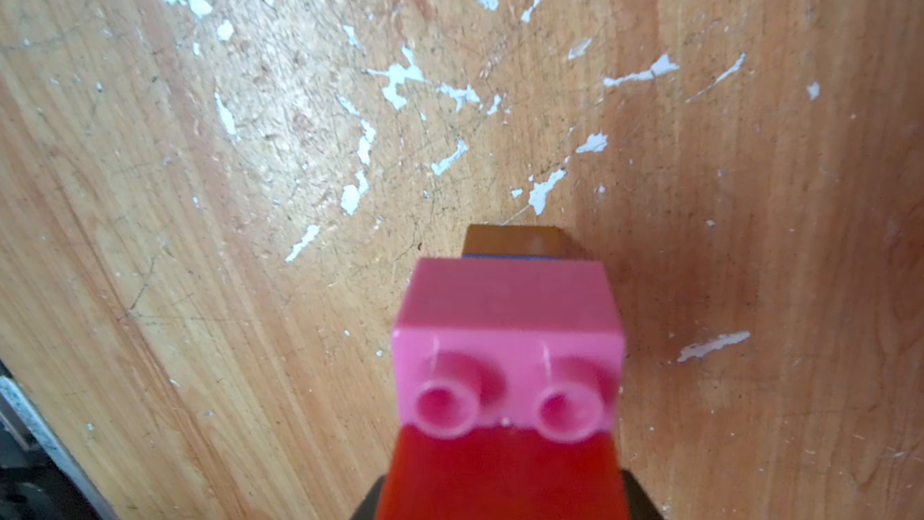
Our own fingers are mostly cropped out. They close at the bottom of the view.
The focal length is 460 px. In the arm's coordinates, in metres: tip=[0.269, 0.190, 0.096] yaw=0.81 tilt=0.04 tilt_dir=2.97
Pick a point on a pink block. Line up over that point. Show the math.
Pink block: at (508, 343)
Where the gripper would land: (512, 279)
Offset right in the image ≈ 0.000 m
Offset up in the image ≈ 0.042 m (measured in the arm's xy plane; from this camera angle, the point appears below the landing spot)
Image right, in the arm's axes = (cos(yaw), sin(yaw)) = (cos(0.81), sin(0.81)) = (0.689, 0.724)
Image up, in the arm's axes = (-sin(yaw), cos(yaw)) = (-0.724, 0.689)
Move = offset right × image right + offset up × image up = 0.000 × (0.689, 0.724) + 0.042 × (-0.724, 0.689) = (-0.030, 0.029) m
Target = tip + move = (0.269, 0.190) + (-0.030, 0.029) = (0.239, 0.219) m
Length of the move = √((-0.030)² + 0.029²) = 0.042 m
Already lined up (within 0.02 m)? 0.042 ≥ 0.02, so no
